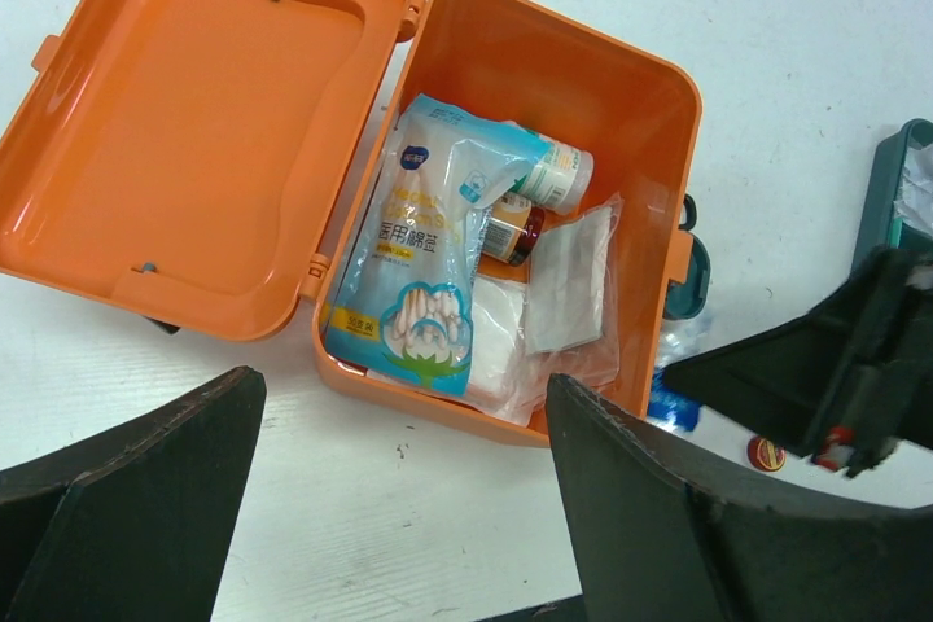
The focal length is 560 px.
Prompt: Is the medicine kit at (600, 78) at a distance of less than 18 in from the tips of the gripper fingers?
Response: Yes.

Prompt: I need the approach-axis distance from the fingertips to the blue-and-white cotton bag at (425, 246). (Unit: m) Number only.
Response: 0.155

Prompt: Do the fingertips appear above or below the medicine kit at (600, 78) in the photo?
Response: Below.

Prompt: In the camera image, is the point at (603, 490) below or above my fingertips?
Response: Below.

